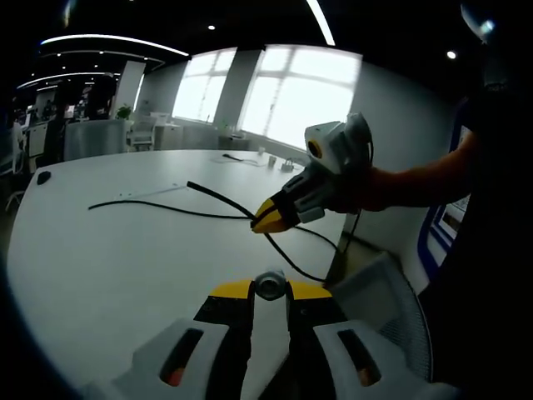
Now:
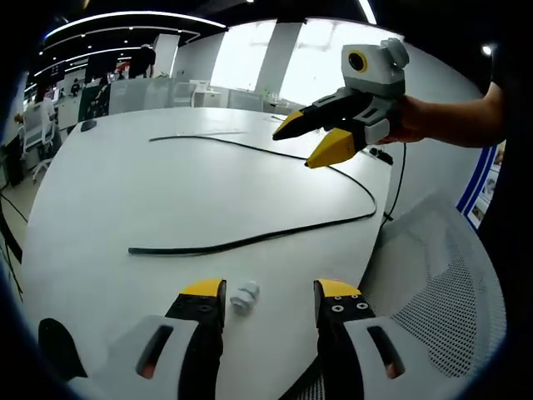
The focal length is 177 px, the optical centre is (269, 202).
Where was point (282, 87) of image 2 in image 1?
[240, 118]
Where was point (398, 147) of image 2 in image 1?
hidden
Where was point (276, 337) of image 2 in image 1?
out of view
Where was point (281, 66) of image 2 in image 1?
[240, 96]
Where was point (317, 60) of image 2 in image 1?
[275, 87]
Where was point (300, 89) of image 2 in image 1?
[256, 119]
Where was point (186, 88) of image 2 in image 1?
[147, 122]
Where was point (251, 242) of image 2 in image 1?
hidden
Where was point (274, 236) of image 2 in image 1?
hidden
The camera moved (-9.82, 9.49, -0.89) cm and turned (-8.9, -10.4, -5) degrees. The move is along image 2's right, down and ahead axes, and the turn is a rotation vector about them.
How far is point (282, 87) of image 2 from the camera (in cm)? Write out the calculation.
Same point in image 1: (240, 118)
Lens distortion: too large to triangulate
Depth ~ 279.2 cm
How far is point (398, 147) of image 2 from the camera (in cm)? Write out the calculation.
Same point in image 1: hidden, so can't triangulate
Depth ~ 192.0 cm
